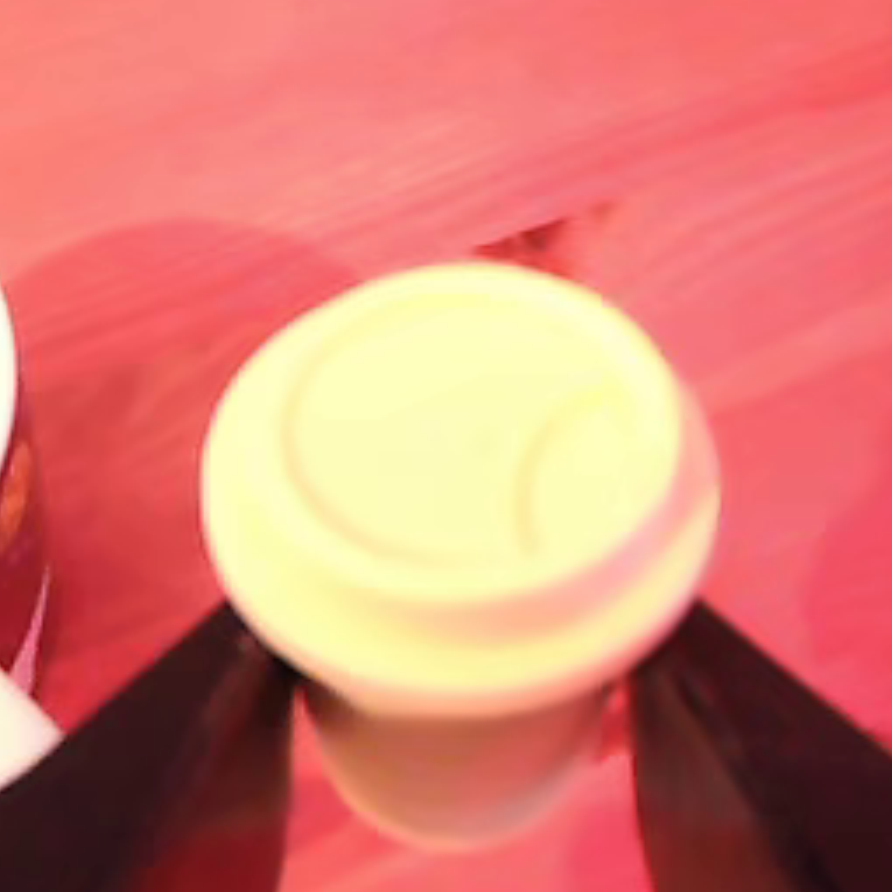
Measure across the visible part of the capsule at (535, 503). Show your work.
Physical span ≈ 3.0 cm
Edges: (278, 649), (698, 411)
Apparent span = √((698 − 278)² + (649 − 411)²) = 483 px
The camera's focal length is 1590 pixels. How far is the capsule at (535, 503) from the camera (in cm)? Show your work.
Depth = focal length × physical span / apparent span = 1590 × 3.0 / 483 = 9.9 cm
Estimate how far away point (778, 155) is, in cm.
30.2
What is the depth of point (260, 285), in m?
0.284
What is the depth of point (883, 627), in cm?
25.4
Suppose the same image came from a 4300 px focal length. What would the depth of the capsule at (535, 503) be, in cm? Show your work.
Depth = focal length × physical span / apparent span = 4300 × 3.0 / 483 = 26.7 cm
